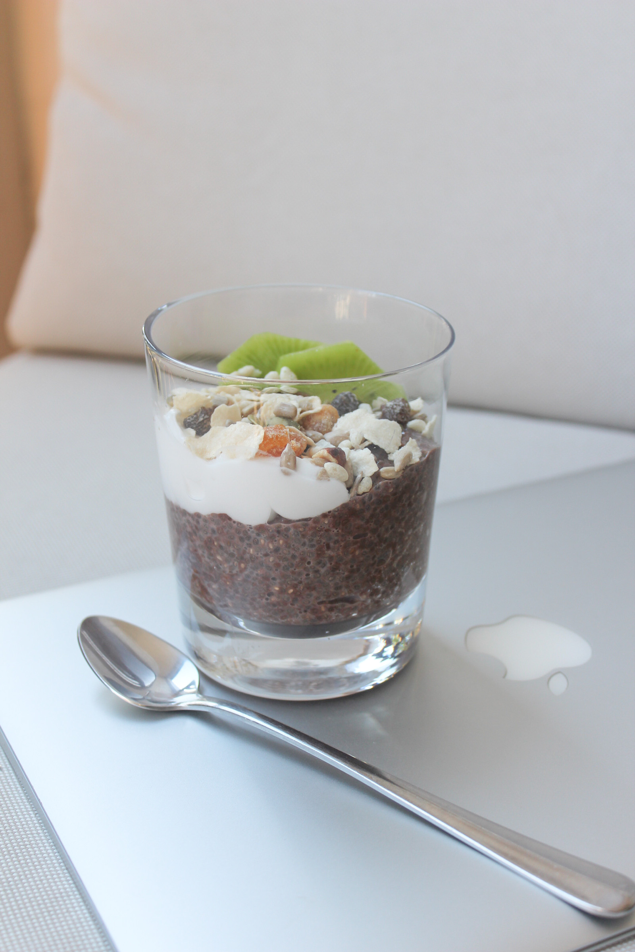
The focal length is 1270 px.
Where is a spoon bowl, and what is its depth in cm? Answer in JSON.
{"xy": [137, 664], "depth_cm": 36.2}
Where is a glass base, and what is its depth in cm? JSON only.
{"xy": [303, 654], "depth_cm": 34.4}
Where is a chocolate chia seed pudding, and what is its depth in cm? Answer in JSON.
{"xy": [298, 505], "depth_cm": 32.2}
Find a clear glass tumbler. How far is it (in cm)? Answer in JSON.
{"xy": [306, 505], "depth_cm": 32.3}
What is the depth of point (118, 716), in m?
0.348
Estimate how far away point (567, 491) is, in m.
0.477
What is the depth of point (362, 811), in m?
0.317
